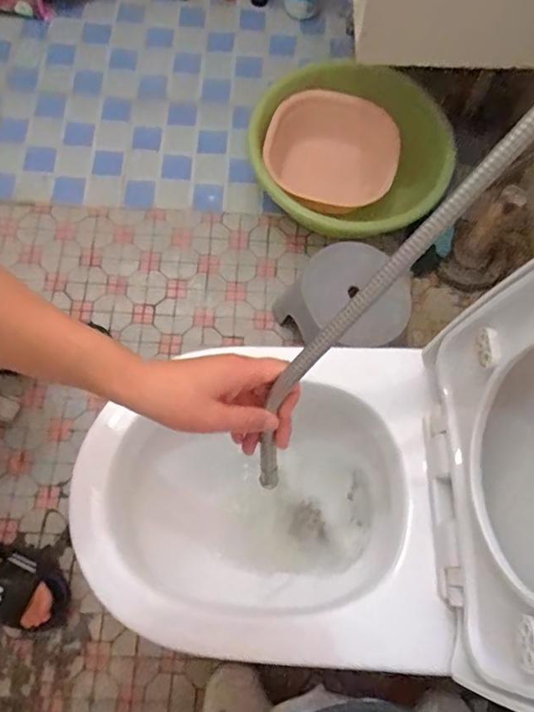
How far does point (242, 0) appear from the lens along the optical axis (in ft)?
4.615

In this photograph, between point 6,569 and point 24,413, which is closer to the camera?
point 6,569

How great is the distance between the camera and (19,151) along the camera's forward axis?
125.0 cm

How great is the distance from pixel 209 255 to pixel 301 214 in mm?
217

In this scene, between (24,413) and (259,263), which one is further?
(259,263)

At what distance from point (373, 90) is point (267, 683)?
120.8 cm

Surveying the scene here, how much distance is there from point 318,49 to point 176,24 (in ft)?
1.200

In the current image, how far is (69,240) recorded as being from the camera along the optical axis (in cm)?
116.7

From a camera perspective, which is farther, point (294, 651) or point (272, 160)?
point (272, 160)

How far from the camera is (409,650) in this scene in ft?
1.736

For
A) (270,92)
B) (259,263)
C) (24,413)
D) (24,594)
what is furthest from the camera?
(270,92)

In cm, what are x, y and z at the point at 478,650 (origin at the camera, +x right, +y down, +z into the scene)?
(18.3, 25.6, 45.6)

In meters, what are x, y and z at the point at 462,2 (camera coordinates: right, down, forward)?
(0.290, -0.524, 0.802)

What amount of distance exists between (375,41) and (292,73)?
28.0cm

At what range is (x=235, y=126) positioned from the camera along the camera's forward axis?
1.303 m

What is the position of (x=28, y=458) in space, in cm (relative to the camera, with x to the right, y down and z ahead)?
(-43.7, 18.9, 98.6)

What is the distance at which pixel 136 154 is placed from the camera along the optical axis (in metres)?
1.266

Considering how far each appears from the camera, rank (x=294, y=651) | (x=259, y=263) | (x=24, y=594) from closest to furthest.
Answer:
(x=294, y=651) → (x=24, y=594) → (x=259, y=263)

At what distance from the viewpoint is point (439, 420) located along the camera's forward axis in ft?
1.893

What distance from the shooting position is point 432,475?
0.579 meters

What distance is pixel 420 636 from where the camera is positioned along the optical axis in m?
0.535

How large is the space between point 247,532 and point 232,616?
0.183m

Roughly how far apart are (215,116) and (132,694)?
1.223m
